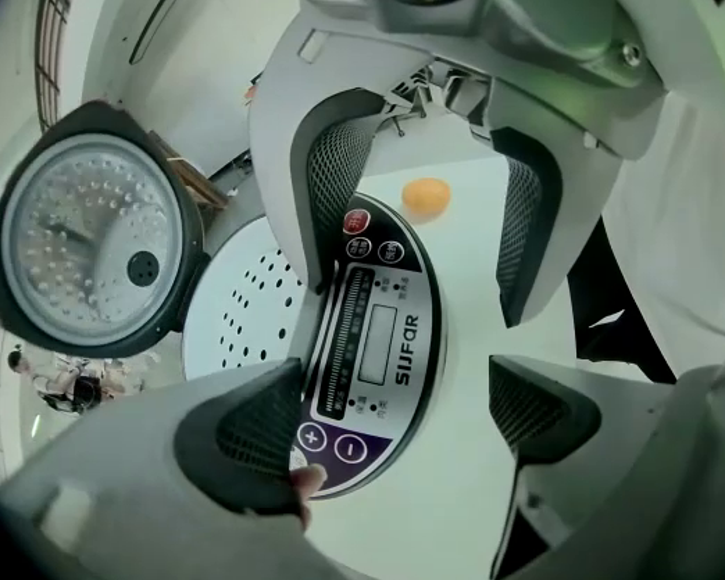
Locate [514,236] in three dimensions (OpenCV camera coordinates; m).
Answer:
(0.076, -0.025, 0.087)

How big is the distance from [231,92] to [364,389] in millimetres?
3545

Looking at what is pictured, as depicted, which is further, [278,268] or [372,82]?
[278,268]

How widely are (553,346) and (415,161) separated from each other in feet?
5.717

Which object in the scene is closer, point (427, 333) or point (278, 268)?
point (427, 333)

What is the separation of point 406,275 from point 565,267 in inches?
3.33

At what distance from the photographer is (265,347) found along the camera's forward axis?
227 mm

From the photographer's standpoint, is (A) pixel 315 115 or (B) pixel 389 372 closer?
(A) pixel 315 115

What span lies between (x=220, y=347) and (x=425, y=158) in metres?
1.812

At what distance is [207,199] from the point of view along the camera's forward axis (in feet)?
7.278

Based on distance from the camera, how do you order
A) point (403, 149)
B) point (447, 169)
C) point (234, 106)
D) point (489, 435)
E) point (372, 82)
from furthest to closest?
point (234, 106), point (403, 149), point (447, 169), point (489, 435), point (372, 82)

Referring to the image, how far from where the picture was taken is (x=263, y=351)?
0.228 m

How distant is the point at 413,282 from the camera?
11.5 cm

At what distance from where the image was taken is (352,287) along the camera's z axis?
0.119 meters

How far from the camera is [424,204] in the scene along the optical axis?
336mm

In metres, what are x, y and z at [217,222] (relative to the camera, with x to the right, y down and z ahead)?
(-1.810, -0.764, 2.279)

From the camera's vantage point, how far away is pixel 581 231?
0.190ft

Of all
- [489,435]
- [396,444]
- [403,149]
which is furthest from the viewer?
[403,149]

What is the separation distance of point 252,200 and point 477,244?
93.67 inches

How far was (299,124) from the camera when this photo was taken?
6.2cm

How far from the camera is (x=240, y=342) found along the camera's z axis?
25.2 centimetres

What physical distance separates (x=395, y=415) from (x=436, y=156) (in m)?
1.852

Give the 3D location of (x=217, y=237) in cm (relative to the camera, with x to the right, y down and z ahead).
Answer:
(-163.2, -52.6, 209.5)
